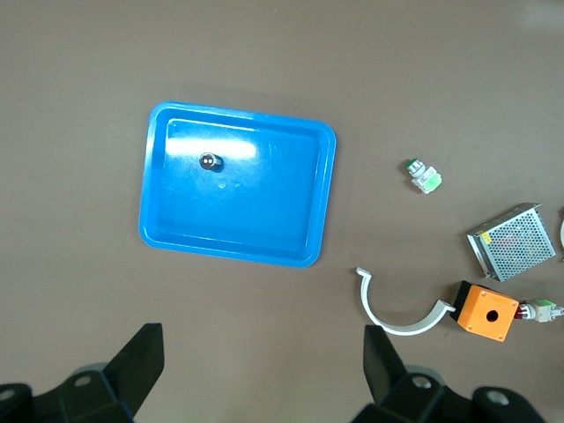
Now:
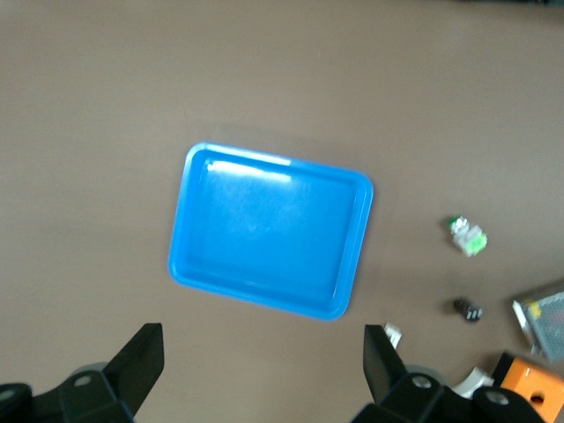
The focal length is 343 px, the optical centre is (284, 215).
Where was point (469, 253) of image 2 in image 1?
[426, 192]
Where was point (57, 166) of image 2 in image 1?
[8, 137]
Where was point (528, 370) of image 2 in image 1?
[483, 293]
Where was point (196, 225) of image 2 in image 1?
[164, 187]
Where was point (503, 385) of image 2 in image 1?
[463, 310]
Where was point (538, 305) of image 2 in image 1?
[488, 234]
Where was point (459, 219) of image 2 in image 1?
[415, 162]
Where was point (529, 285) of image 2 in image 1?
[479, 217]
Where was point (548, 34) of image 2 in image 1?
out of view
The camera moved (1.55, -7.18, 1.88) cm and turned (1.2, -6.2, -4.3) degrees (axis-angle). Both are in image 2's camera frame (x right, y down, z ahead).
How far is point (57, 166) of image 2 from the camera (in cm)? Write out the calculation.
Same point in image 1: (8, 137)
Lens distortion: small
Corrected for the turn = (8, 137) rotated by (-1.2, 6.2, 4.3) degrees = (71, 132)
Disparity in y = 132 − 166 = -34 px
Pixels from centre = 132 − 215 = -83 px
Depth = (focal length × move down − pixels from centre × move ahead) / disparity = (343 × (-7.18) − (-83) × 1.88) / (-34) = (-2462.74 − (-156.04)) / (-34) = -2306.7 / (-34) = 67.8 cm
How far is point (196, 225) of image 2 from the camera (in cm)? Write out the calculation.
Same point in image 1: (164, 187)
Lens distortion: small
Corrected for the turn = (164, 187) rotated by (-1.2, 6.2, 4.3) degrees = (206, 188)
Disparity in y = 188 − 225 = -37 px
Pixels from centre = 188 − 215 = -27 px
Depth = (focal length × move down − pixels from centre × move ahead) / disparity = (343 × (-7.18) − (-27) × 1.88) / (-37) = (-2462.74 − (-50.76)) / (-37) = -2411.98 / (-37) = 65.2 cm
